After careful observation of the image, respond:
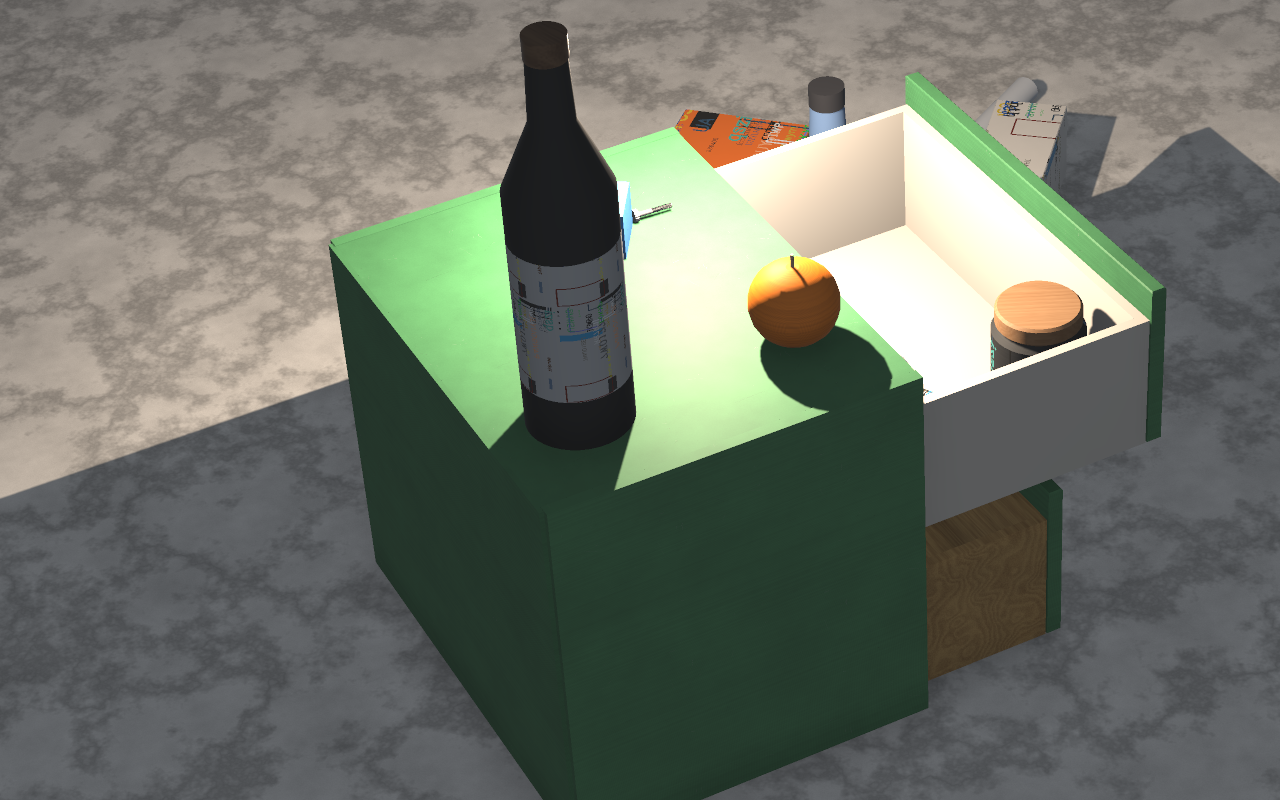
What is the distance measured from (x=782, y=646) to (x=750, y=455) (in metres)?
0.179

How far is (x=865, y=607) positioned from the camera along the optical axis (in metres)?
2.328

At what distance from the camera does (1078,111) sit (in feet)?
9.993

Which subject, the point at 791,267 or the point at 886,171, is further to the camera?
the point at 886,171

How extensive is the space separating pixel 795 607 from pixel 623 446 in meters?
0.194

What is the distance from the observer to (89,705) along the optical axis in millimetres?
2480

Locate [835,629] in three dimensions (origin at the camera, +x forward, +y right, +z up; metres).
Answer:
(2.326, 0.139, -0.163)

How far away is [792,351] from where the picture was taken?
89.23 inches

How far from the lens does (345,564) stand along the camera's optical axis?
102.07 inches

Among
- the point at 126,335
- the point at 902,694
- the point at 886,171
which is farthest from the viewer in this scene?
the point at 126,335

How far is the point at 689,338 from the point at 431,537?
26.8 cm

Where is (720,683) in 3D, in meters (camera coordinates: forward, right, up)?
(2.301, 0.056, -0.199)

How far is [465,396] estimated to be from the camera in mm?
2250

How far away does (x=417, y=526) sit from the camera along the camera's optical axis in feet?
8.001

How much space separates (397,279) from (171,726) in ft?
1.265

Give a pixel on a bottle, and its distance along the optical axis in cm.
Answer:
(565, 262), 210.1 cm

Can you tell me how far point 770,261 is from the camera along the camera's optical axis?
7.724 ft

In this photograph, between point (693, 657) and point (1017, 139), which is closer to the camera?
point (693, 657)
